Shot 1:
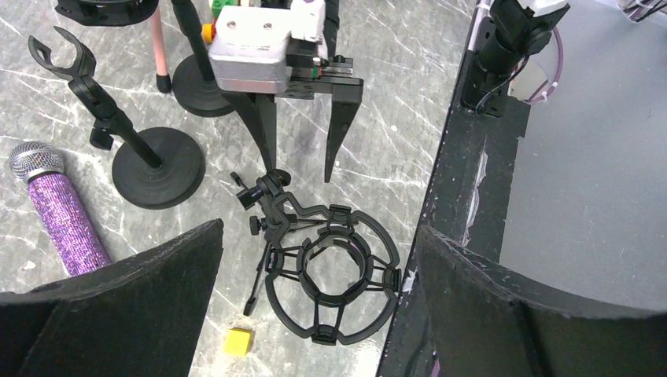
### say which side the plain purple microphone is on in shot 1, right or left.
left

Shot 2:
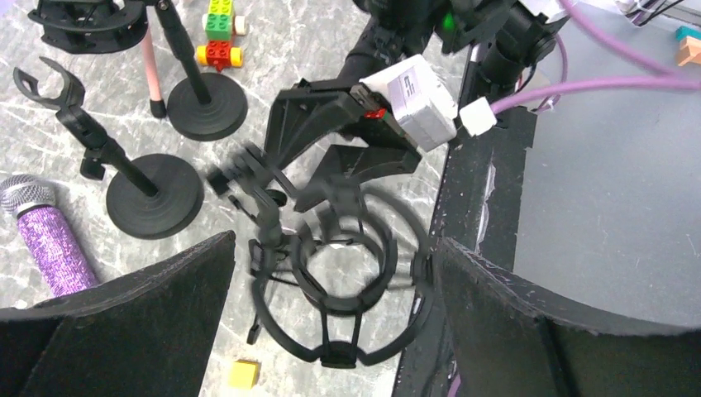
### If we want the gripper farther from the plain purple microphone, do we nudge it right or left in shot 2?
right

